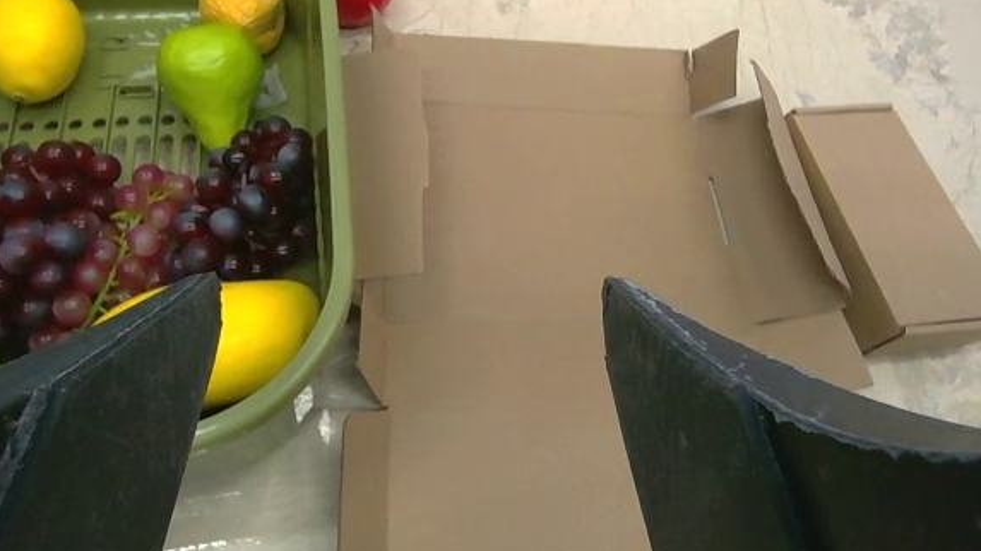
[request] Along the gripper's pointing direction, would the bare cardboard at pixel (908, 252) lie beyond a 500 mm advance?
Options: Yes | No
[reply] No
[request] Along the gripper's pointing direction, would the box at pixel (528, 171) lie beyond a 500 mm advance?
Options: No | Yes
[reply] No
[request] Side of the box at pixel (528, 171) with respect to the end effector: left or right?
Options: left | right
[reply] right
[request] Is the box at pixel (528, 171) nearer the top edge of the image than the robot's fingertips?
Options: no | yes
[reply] yes
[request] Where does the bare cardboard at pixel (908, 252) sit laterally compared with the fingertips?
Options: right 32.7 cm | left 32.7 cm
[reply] right 32.7 cm
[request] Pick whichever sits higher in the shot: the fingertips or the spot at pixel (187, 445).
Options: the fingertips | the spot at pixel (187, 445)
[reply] the fingertips
